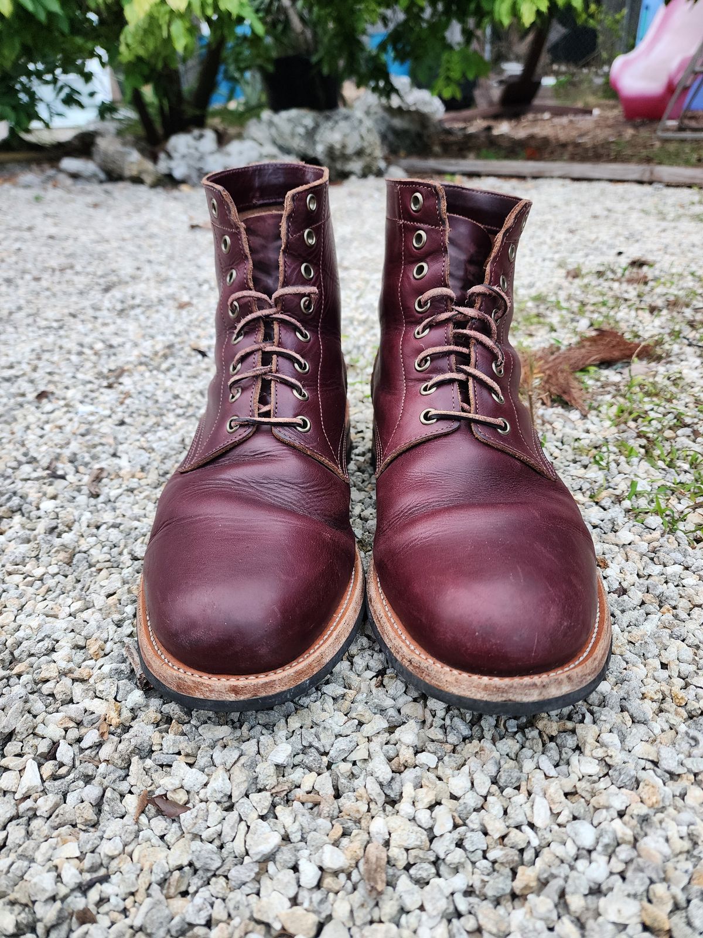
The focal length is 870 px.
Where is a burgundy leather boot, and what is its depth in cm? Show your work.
Pixel: (260, 467)
Edges: (238, 707), (287, 167)
Span in pixels = √((287 − 238)² + (707 − 167)²) = 542 px
Real span ≈ 27.9 cm
Distance from the camera = focal length × real span / span in pixels = 870 × 27.9 / 542 = 44.8 cm
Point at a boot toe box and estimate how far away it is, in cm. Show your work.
Pixel: (494, 589)
Edges: (378, 572), (597, 604)
Span in pixels = √((597 − 378)² + (604 − 572)²) = 221 px
Real span ≈ 10.0 cm
Distance from the camera = focal length × real span / span in pixels = 870 × 10.0 / 221 = 39.4 cm
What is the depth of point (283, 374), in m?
0.480
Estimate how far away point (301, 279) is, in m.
0.485
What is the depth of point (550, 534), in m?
0.409
